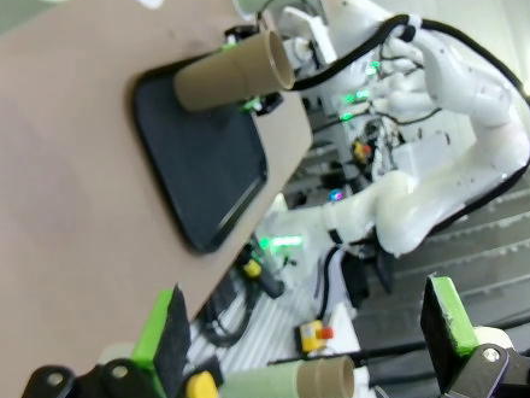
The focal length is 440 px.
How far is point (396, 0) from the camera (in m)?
5.066
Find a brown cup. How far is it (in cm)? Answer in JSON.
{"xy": [246, 70], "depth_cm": 57.3}
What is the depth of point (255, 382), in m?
0.739
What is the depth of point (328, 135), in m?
2.542
